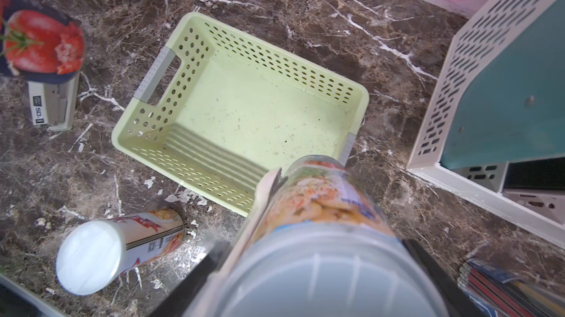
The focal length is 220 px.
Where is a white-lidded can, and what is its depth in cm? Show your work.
Pixel: (108, 246)
Opposite edges: (103, 219), (130, 269)
Size in the image = sqrt((130 - 103)^2 + (269 - 219)^2) = 57 px
Physical size ≈ 5.9 cm
Depth = focal length * physical size / size in the image = 220 * 5.9 / 57 = 22.8 cm
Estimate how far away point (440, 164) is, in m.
0.29
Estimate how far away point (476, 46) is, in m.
0.32
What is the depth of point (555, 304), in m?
0.22
